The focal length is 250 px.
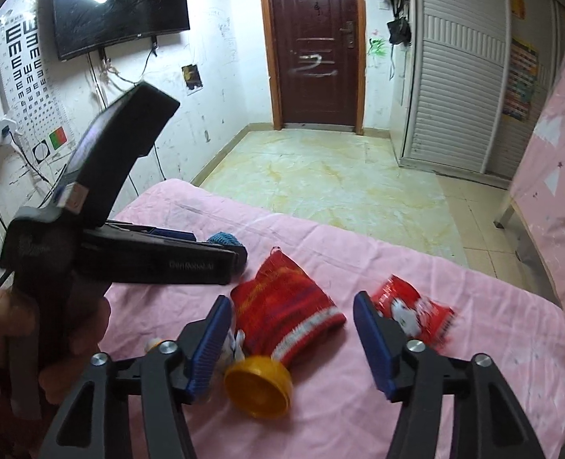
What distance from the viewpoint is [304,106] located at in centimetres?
221.1

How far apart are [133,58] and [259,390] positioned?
1.438 metres

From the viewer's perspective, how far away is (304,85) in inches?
81.15

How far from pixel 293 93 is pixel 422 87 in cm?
126.3

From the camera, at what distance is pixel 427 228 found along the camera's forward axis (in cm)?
124.2

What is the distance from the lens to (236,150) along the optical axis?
2113mm

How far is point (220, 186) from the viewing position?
170.4 centimetres

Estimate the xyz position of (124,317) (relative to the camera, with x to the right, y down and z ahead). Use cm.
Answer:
(-14.2, 7.7, 17.7)

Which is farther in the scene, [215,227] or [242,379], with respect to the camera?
[215,227]

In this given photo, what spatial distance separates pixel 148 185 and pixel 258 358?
136.1 centimetres

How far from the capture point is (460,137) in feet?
4.583

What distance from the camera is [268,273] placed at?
0.181 meters

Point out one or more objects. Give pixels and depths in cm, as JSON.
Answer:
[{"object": "red wrapper", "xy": [413, 317], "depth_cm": 13.4}, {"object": "yellow cap", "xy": [258, 389], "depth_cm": 11.9}]

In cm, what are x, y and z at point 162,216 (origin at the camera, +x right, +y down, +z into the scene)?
(-14.6, -1.7, 27.5)

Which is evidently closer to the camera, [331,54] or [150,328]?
[150,328]

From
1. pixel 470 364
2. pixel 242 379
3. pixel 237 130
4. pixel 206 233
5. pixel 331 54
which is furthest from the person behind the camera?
pixel 237 130

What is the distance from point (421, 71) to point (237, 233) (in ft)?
5.618

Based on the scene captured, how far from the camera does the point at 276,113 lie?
2.278 meters
